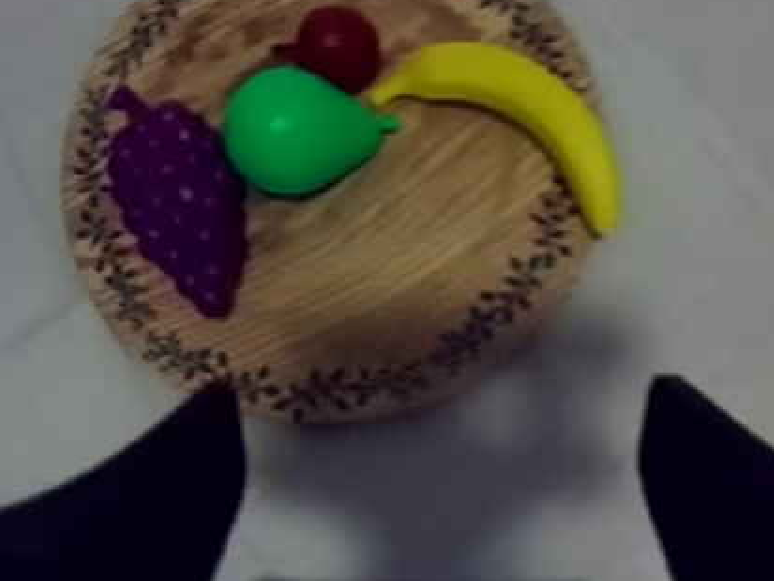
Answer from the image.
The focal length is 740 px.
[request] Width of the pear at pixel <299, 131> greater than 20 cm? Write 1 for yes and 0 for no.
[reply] 0
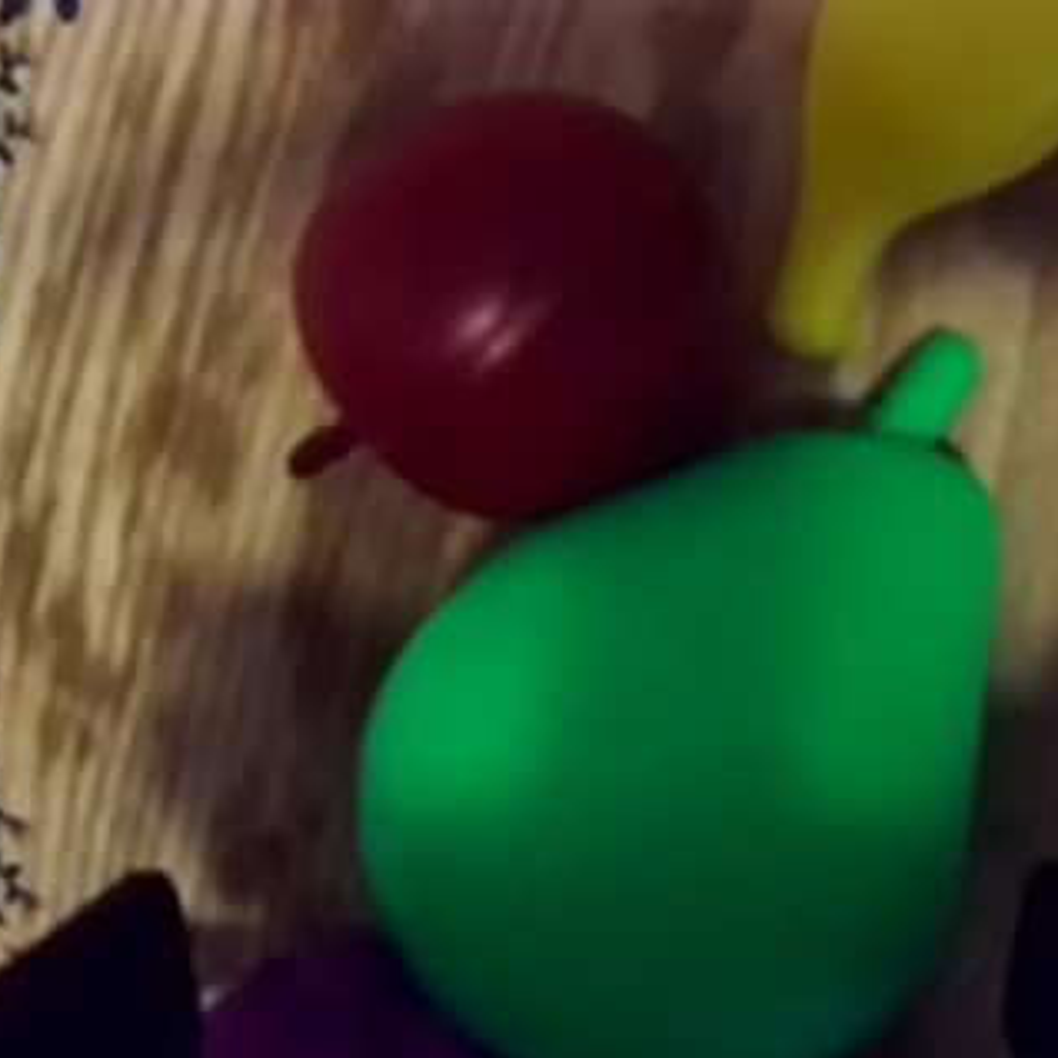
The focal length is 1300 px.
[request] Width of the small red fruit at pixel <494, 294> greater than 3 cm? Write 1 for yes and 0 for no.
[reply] 1
